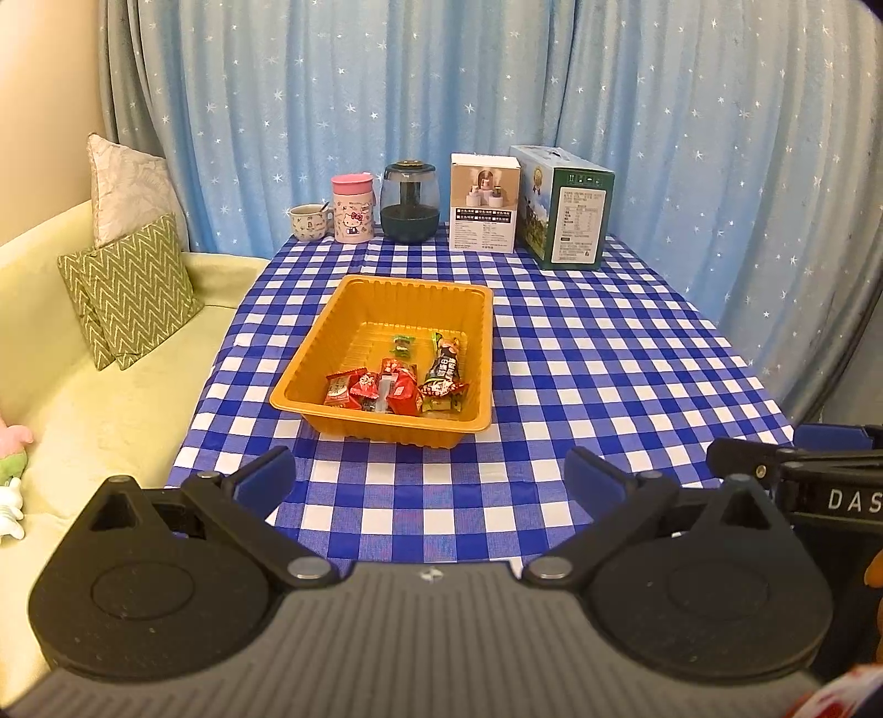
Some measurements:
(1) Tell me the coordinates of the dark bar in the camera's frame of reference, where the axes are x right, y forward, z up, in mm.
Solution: 19, 499, -26
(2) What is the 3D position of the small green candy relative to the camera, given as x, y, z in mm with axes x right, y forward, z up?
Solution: -35, 554, 5
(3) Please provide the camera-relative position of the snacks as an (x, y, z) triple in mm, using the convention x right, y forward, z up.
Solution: -35, 456, -39
